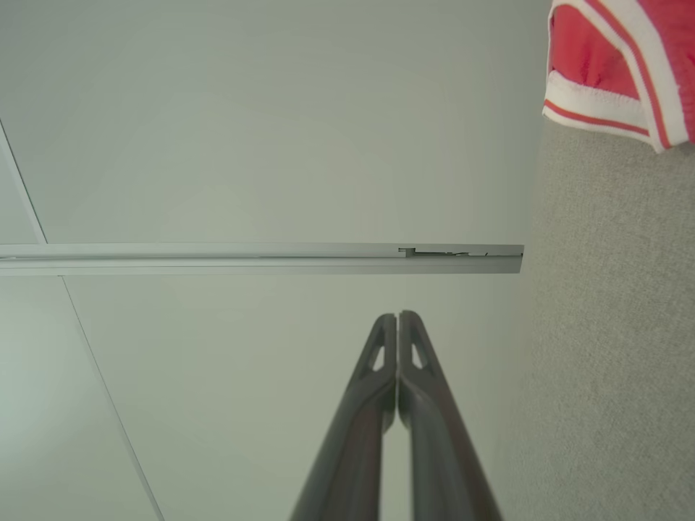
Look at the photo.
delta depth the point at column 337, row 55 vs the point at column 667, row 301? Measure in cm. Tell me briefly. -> Approximately 49.1 cm.
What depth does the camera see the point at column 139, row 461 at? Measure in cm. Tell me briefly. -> 109.0 cm or so.
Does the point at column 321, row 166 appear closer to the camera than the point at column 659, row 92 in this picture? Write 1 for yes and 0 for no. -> 0
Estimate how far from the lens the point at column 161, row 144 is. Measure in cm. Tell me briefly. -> That's 75.1 cm.
